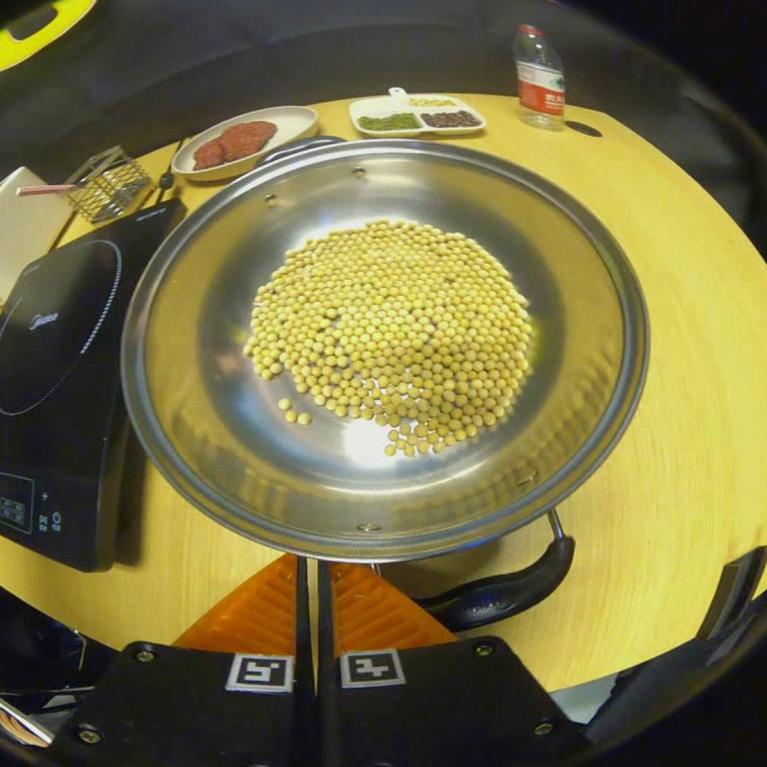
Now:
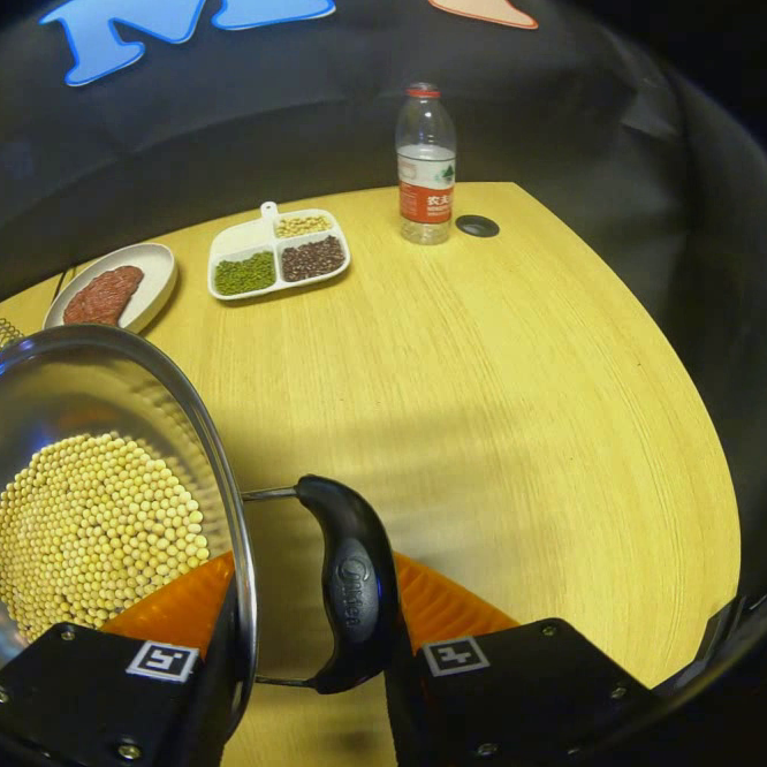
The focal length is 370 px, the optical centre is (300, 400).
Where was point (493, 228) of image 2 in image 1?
[597, 133]
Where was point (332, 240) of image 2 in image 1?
[464, 112]
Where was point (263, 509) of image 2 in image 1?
hidden
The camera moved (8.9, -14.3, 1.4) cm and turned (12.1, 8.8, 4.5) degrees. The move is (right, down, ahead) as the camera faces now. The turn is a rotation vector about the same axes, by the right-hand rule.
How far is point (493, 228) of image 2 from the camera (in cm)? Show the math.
In image 1: (597, 133)
Lens distortion: too large to triangulate
Depth by eye ≈ 36.6 cm
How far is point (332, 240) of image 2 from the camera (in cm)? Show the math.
In image 1: (464, 112)
Lens distortion: too large to triangulate
Depth by eye ≈ 38.6 cm
